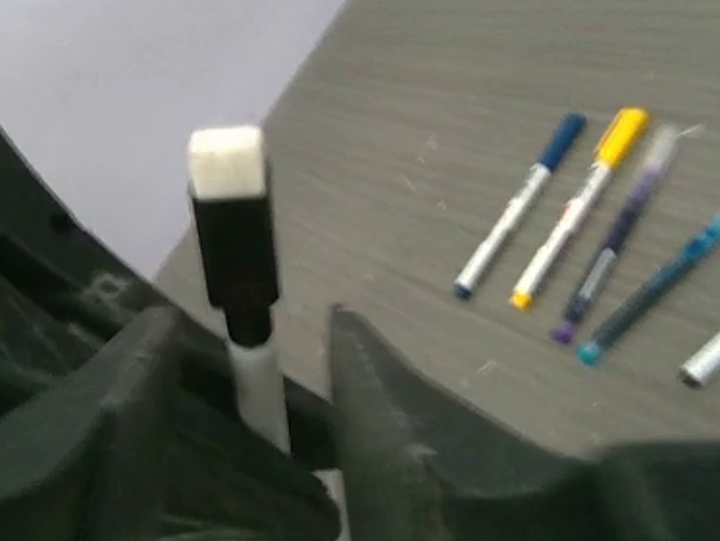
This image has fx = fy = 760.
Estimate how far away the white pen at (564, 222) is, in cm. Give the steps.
True size ≈ 14.0 cm
Opposite edges: (513, 302), (638, 108)
Size in the image = √((638 − 513)² + (302 − 108)²) = 231 px
Distance = focal length × true size ÷ size in the image = 760 × 14.0 ÷ 231 = 46.1 cm
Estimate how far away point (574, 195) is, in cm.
46.3
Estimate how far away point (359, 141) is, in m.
0.651
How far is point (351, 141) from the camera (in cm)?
65.8
